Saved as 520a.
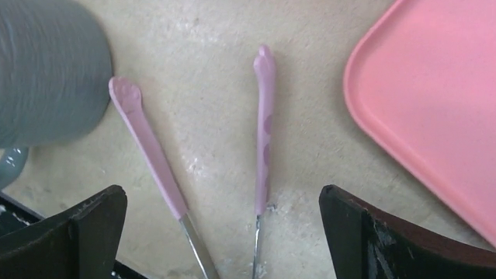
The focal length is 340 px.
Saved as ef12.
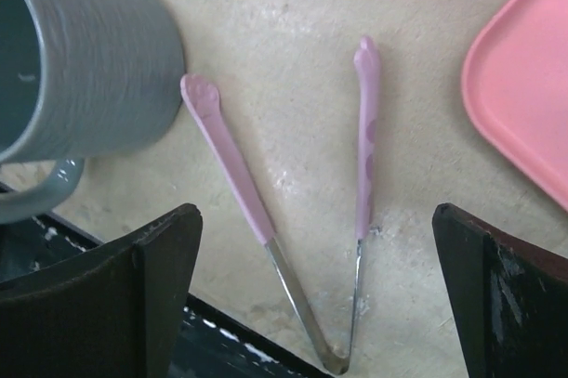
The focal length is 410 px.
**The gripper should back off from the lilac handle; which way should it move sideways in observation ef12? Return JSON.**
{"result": "right"}

